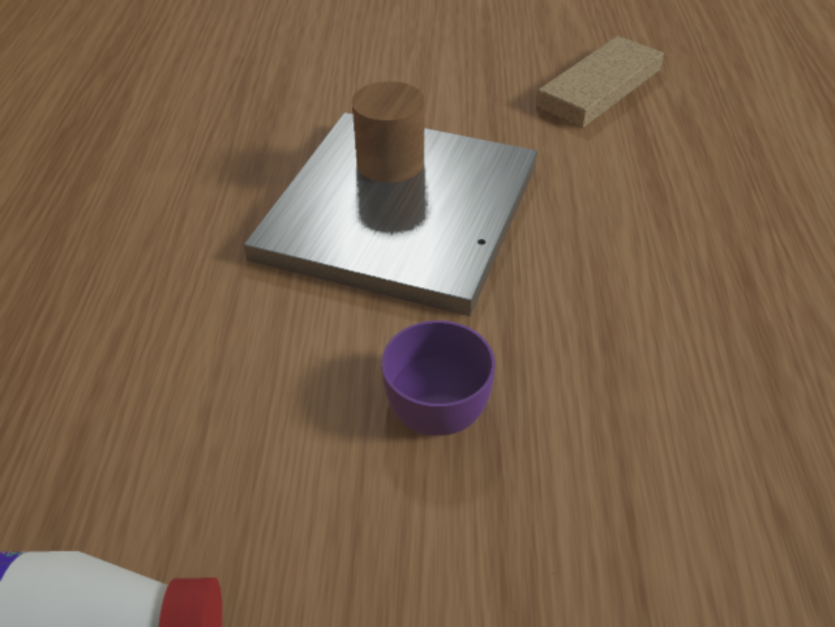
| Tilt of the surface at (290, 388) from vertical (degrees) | 90 |
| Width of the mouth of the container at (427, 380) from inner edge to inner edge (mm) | 45 |
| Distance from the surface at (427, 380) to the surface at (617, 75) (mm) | 273 |
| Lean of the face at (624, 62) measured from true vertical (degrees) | 90 |
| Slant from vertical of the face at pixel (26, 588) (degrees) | 85 |
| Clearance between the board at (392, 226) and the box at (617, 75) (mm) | 50 |
